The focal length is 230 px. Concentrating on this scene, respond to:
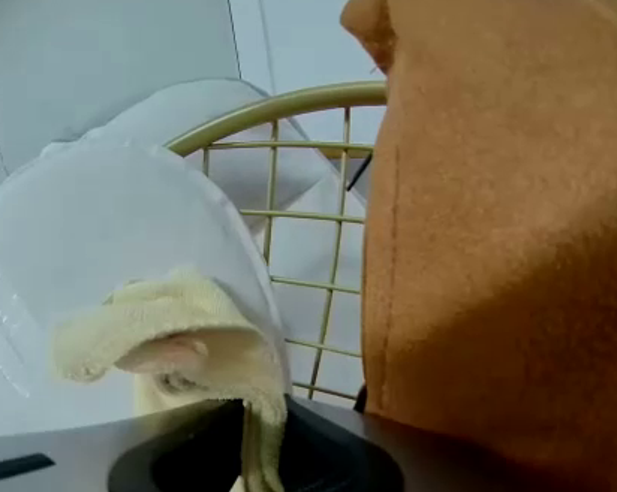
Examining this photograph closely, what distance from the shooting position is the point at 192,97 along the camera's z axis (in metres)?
0.203

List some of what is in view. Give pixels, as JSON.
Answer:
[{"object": "cloth", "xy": [169, 335]}, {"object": "orange cushion", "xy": [536, 205]}]

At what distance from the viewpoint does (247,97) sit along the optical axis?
208mm

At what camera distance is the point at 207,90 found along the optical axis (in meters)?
0.204

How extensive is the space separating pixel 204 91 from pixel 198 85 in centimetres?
1.5

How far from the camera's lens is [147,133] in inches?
7.69

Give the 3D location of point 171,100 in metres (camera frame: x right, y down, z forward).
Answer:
(-0.141, -0.167, 0.204)

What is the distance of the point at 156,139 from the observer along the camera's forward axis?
0.193 m

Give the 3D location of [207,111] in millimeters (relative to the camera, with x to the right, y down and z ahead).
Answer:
(-95, -139, 199)

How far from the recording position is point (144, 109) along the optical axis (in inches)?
8.02

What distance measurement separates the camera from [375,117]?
28.87 inches

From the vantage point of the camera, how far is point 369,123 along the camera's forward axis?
0.742 metres
